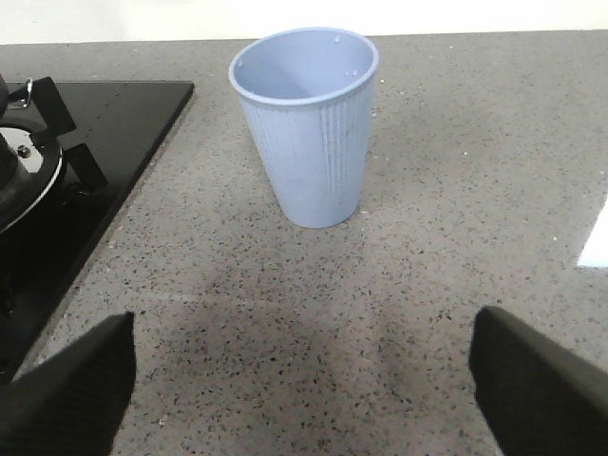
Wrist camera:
Measured point to point, the cup at <309, 124> and the spot at <76, 76> are 376 millimetres apart.
Measured point to point, the spot at <566, 336> and the spot at <51, 19> are 609 millimetres apart.
Measured point to point, the spot at <428, 43> and the spot at <81, 181> are 352 millimetres apart.
Measured point to point, the spot at <467, 82> and the spot at <74, 239> are 347 millimetres apart.
